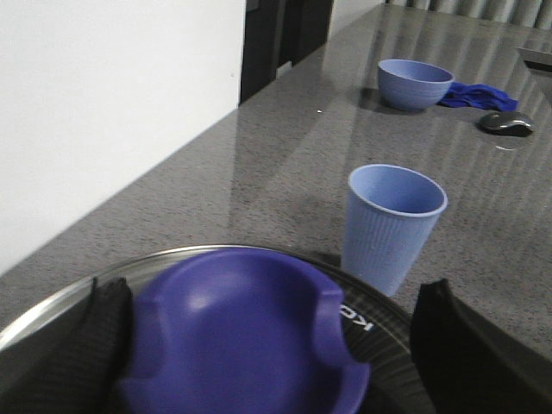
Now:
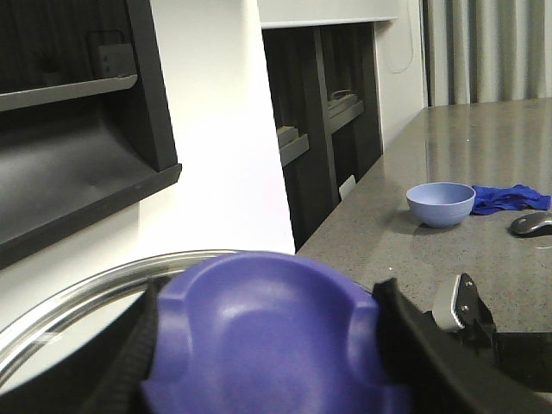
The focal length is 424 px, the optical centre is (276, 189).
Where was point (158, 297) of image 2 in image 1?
on the gripper
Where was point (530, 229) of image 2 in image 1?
[499, 127]
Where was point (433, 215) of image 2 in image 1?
[404, 91]
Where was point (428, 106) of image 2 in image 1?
[385, 3]
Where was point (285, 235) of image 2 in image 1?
[231, 77]
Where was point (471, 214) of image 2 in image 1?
[438, 103]
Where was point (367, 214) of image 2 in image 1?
[324, 83]
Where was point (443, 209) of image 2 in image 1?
[417, 86]
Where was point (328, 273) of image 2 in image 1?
moved
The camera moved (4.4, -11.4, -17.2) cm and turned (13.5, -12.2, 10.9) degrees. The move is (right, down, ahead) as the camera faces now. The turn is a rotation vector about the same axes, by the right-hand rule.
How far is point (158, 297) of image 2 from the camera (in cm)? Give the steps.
In image 1: it moves with the camera, so can't triangulate
Estimated depth ≈ 10.6 cm
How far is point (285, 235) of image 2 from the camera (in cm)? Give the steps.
In image 1: (231, 77)
Lens distortion: small
With the camera's turn undone = (231, 77) rotated by (-13.5, 12.2, -10.9) degrees = (311, 181)
Disparity in y = 181 - 235 = -54 px
Pixels from centre = 181 - 189 = -8 px
Depth = (focal length × move down - pixels from centre × move ahead) / disparity = (424 × (-11.4) - (-8) × (-17.2)) / (-54) = (-4833.6 - 137.6) / (-54) = -4971.2 / (-54) = 92.1 cm
